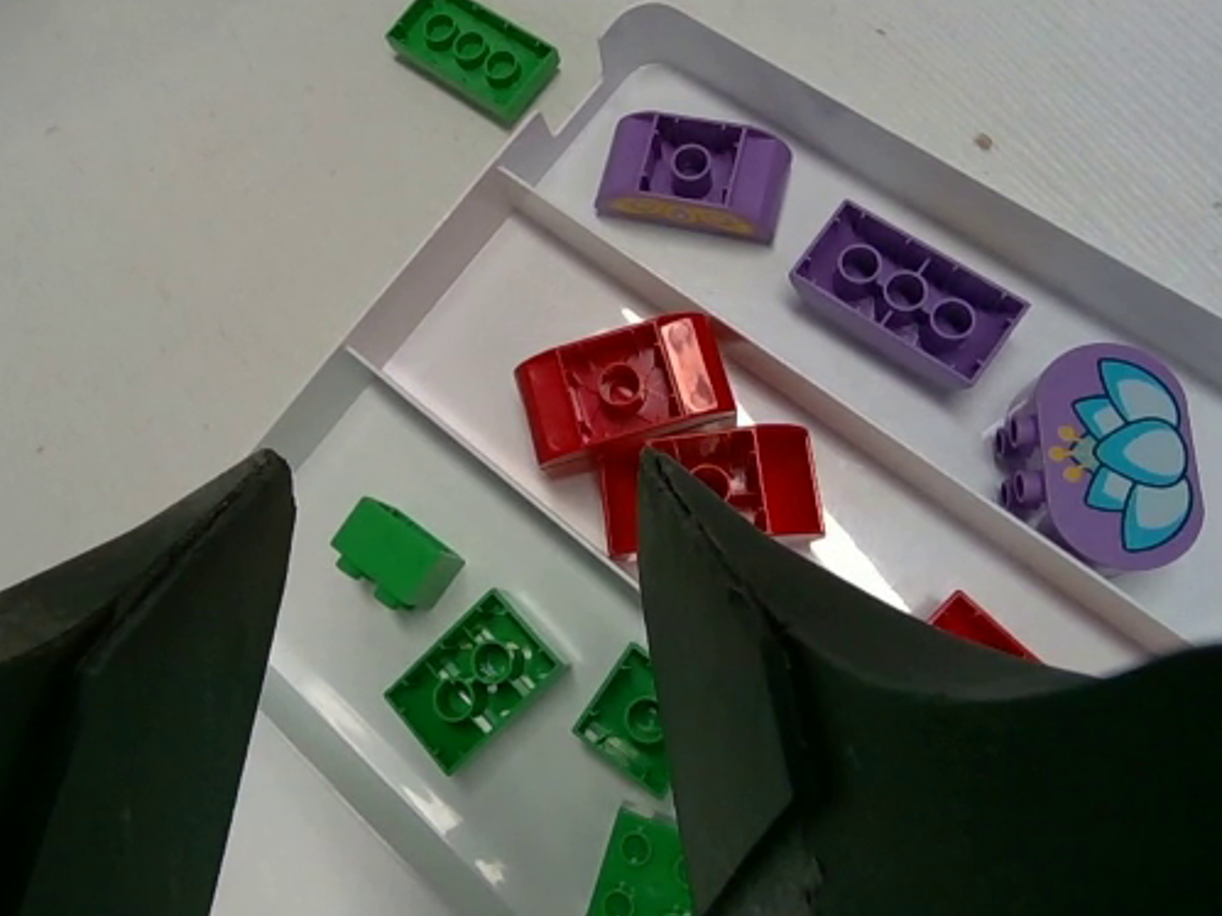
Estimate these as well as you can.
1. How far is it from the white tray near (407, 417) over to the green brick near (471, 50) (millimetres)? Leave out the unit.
148
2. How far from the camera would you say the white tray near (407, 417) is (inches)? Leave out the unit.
13.5
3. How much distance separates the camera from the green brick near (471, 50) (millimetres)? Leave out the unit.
375
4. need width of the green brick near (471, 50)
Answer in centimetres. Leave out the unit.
3.6
